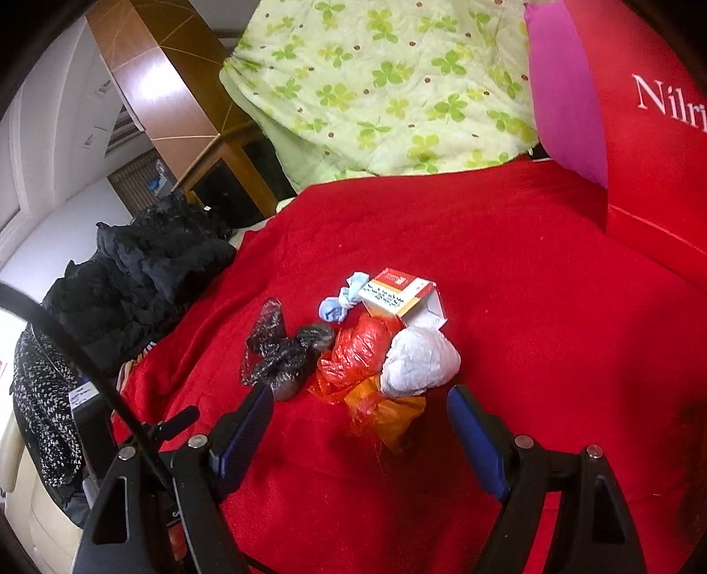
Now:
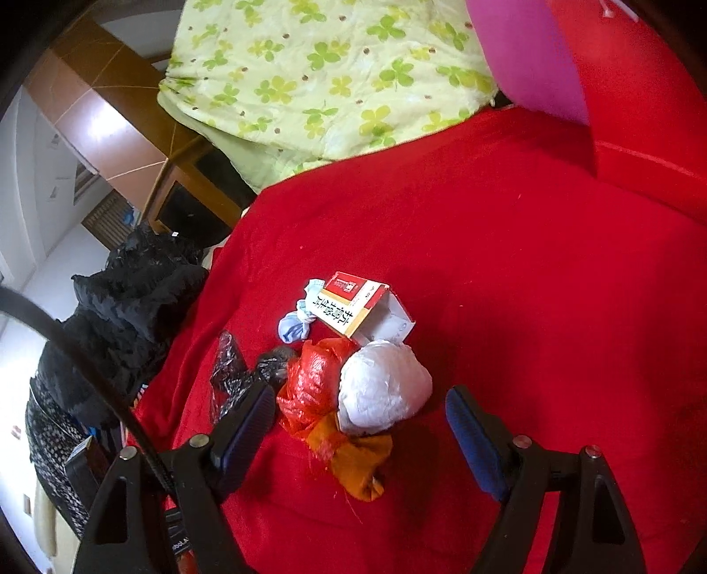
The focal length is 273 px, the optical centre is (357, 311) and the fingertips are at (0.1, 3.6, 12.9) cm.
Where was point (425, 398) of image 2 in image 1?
[454, 373]
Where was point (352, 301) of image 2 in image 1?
[403, 291]
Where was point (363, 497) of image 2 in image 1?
[394, 449]
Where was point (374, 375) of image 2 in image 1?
[421, 345]
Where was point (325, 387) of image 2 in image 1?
[375, 352]
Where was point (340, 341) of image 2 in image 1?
[392, 318]
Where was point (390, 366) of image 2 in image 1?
[433, 342]
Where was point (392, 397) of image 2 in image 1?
[432, 364]
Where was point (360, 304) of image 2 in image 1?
[411, 294]
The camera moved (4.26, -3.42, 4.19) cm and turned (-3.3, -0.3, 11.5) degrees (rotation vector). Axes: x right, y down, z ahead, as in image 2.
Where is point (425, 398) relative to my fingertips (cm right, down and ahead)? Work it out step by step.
Same point in image 1: (454, 373)
Lens distortion: small
Corrected for the turn = (454, 373) rotated by (3.3, 0.3, -11.5) degrees = (463, 336)
Shift in y = 336 - 398 = -62 px
Pixels from centre = 336 - 311 = 25 px
Depth = (focal length × move down - pixels from centre × move ahead) / shift = (273 × (-3.42) - 25 × 4.19) / (-62) = (-933.66 - 104.75) / (-62) = -1038.41 / (-62) = 16.7 cm
Right of the camera ≈ 4.4 cm
Down from the camera ≈ 5.7 cm
Offset = (right, down, depth) - fingertips = (4.4, 5.7, 16.7) - (0.1, 3.6, 12.9) = (4.3, 2.1, 3.8) cm
Would closing now pinch that exact spot? no
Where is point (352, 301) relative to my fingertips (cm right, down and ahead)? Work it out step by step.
Same point in image 1: (403, 291)
Lens distortion: small
Corrected for the turn = (403, 291) rotated by (3.3, 0.3, -11.5) degrees = (398, 266)
Shift in x = 398 - 352 = 46 px
Pixels from centre = 398 - 357 = 41 px
Depth = (focal length × move right - pixels from centre × move ahead) / shift = (273 × 4.26 - 41 × 4.19) / 46 = (1162.98 - 171.79) / 46 = 991.19 / 46 = 21.5 cm
Right of the camera = (x - centre x) × depth / focal length = (352 - 357) × 21.5 / 273 = -0.4 cm
Down from the camera = (y - centre y) × depth / focal length = (301 - 311) × 21.5 / 273 = -0.8 cm
Offset = (right, down, depth) - fingertips = (-0.4, -0.8, 21.5) - (0.1, 3.6, 12.9) = (-0.5, -4.4, 8.6) cm
Would closing now pinch that exact spot? no
